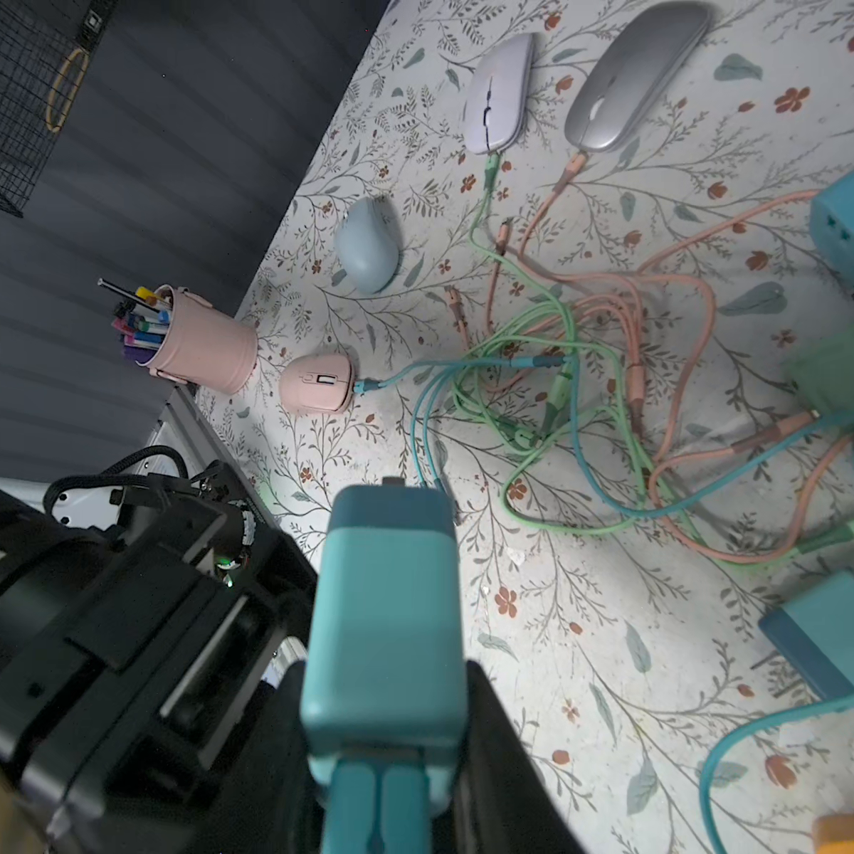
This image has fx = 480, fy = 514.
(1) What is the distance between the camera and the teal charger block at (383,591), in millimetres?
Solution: 90 mm
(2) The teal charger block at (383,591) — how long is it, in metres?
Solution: 0.05 m
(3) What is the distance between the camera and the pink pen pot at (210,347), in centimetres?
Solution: 57 cm
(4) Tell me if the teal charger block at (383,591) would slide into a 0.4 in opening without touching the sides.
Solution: No
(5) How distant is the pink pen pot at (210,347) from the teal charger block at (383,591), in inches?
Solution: 21 in
